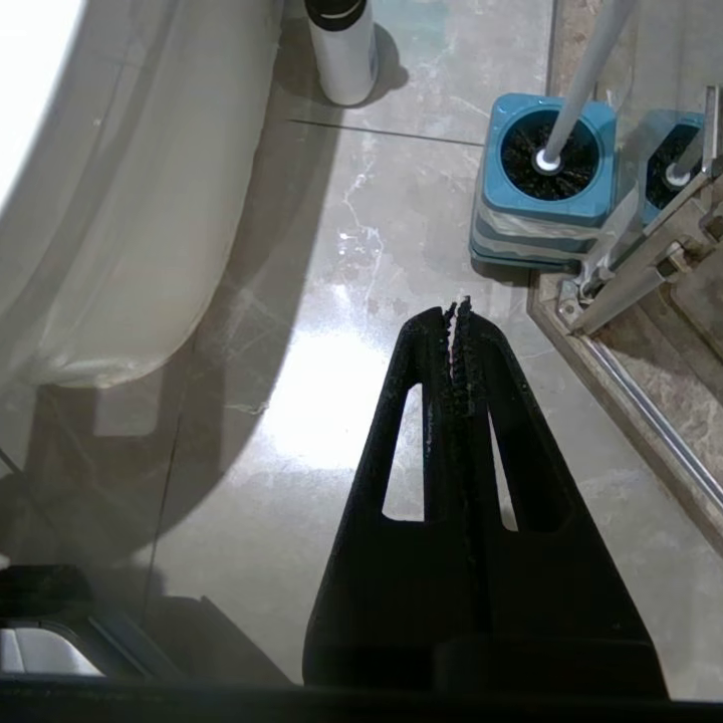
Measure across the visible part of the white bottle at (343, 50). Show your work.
Physical size ~ 6.0 cm
Edge pixels: (315, 54), (376, 46)
Size in pixels = sqrt((376 - 315)**2 + (54 - 46)**2) = 62 px
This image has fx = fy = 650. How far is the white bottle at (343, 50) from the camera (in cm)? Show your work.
Depth = focal length * physical size / size in pixels = 650 * 6.0 / 62 = 62.9 cm
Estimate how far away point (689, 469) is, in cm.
59.6
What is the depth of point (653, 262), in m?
0.42
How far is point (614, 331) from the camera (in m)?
0.61
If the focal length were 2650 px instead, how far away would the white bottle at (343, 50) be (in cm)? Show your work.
Depth = focal length * physical size / size in pixels = 2650 * 6.0 / 62 = 256.5 cm
